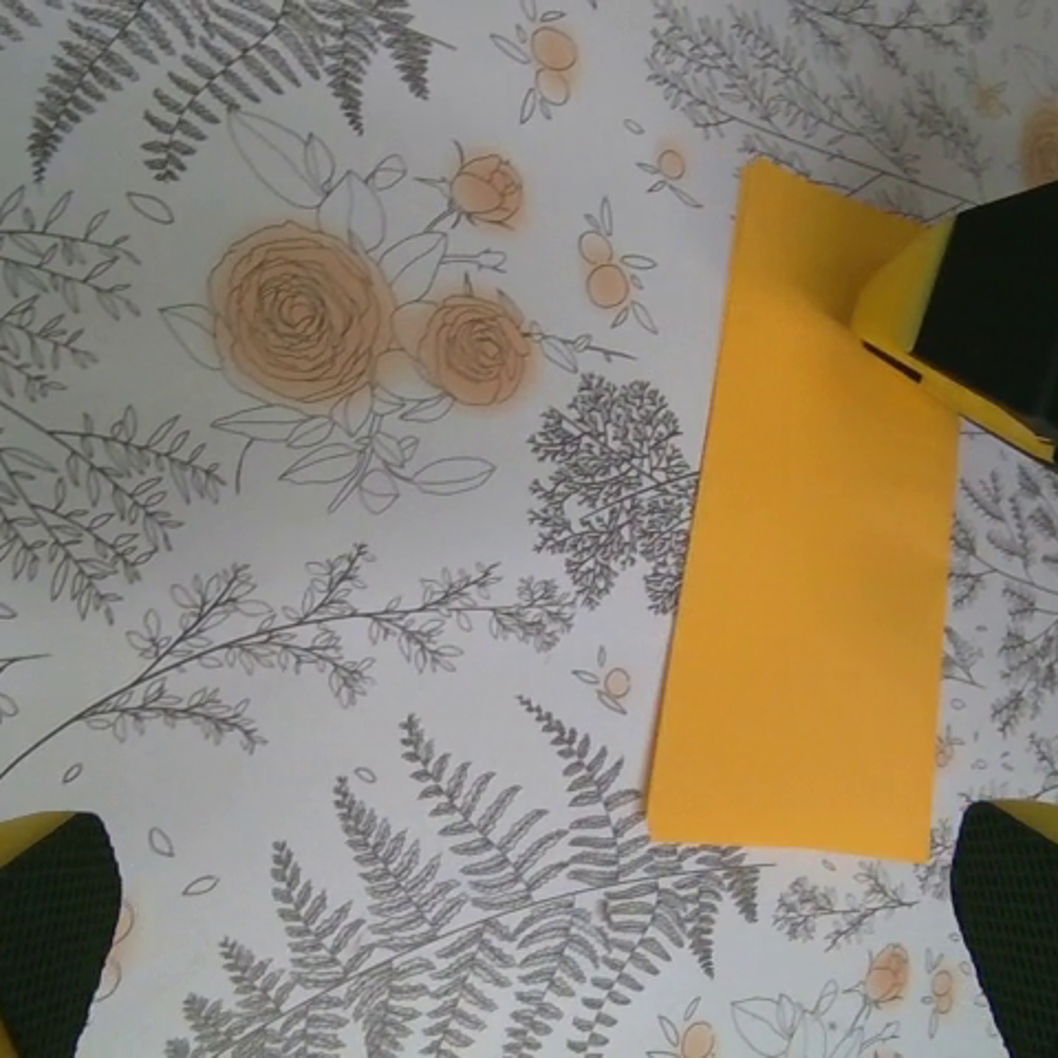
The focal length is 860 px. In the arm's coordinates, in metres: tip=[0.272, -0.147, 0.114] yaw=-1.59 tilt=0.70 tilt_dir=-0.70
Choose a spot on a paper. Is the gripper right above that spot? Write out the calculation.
Paper: at (799, 721)
Where the gripper would land: (303, 725)
Error right in the picture ≈ 0.142 m
Error up in the picture ≈ -0.010 m
Picture right, in the arm's axes = (cos(yaw), sin(yaw)) = (cos(-1.59), sin(-1.59)) = (-0.019, -1.000)
Picture up, in the arm's axes = (-sin(yaw), cos(yaw)) = (1.000, -0.019)
Move = error right × picture right + error up × picture up = 0.142 × (-0.019, -1.000) + (-0.010) × (1.000, -0.019) = (-0.013, -0.142) m
New position = tip + move = (0.272, -0.147) + (-0.013, -0.142) = (0.259, -0.289) m
Length of the move = √((-0.013)² + (-0.142)²) = 0.143 m
Lined up (within 0.02 m)? 0.143 ≥ 0.02, so no
